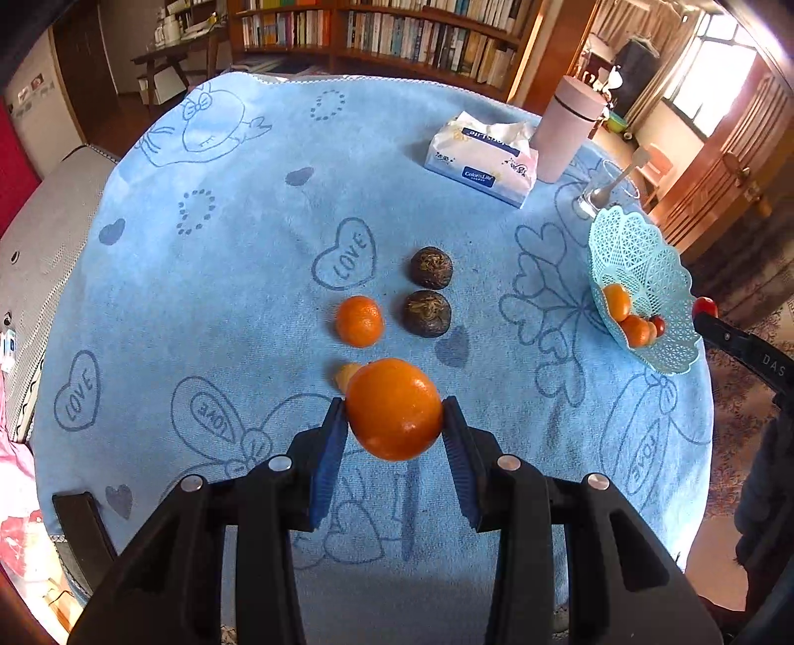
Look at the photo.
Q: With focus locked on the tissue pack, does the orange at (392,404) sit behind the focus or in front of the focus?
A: In front of the focus.
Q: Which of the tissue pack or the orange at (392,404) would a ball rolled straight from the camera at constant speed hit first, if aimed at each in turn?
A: The orange.
